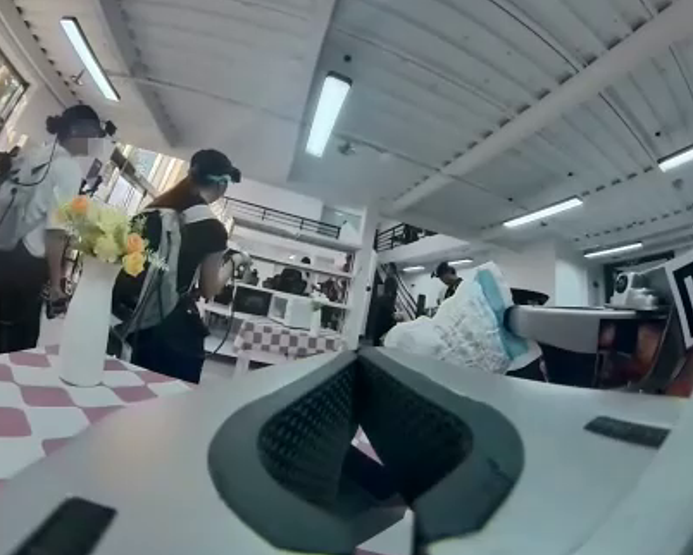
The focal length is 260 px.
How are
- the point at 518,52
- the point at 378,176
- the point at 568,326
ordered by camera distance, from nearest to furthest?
the point at 568,326, the point at 518,52, the point at 378,176

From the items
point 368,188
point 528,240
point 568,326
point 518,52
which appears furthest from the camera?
point 528,240

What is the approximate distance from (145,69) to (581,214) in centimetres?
666.7

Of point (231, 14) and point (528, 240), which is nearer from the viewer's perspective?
point (231, 14)

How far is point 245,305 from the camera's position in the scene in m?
2.391

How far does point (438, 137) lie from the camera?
2.476m

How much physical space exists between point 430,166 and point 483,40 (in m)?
1.889

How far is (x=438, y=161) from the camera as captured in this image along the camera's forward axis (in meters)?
2.950

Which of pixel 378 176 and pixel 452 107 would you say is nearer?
pixel 452 107

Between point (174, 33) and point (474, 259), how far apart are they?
19.717ft

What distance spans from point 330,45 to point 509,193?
3238 millimetres

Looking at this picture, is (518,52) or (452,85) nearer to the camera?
(518,52)

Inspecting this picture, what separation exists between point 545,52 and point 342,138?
2295mm

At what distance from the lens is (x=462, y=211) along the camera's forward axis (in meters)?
4.211

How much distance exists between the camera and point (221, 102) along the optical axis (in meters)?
2.406

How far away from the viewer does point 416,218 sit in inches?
174.23

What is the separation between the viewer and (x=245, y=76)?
1993mm

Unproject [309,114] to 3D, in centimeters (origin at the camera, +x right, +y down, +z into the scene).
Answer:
(-43.9, -176.6, 247.3)

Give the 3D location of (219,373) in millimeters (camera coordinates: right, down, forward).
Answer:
(-1367, 1084, 2760)

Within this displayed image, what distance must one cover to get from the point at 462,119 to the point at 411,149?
79.5cm

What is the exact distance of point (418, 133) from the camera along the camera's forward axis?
98.02 inches

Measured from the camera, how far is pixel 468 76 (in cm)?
158.2

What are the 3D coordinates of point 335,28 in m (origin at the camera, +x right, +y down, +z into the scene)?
(-0.118, -1.823, 1.371)
